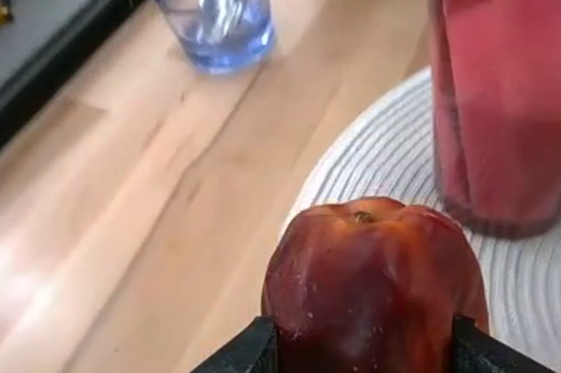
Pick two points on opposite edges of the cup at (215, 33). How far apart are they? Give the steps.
Actual size ≈ 6.1 cm
Endpoints: (175, 33), (274, 33)
Size in pixels = 274 - 175 = 99 px
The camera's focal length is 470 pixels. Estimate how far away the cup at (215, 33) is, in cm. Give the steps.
Distance from the camera = focal length × actual size / size in pixels = 470 × 6.1 / 99 = 29.0 cm
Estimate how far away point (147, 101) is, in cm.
29.2
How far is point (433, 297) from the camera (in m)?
0.093
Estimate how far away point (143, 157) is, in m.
0.266
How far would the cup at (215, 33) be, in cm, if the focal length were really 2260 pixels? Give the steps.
Distance from the camera = focal length × actual size / size in pixels = 2260 × 6.1 / 99 = 139.3 cm
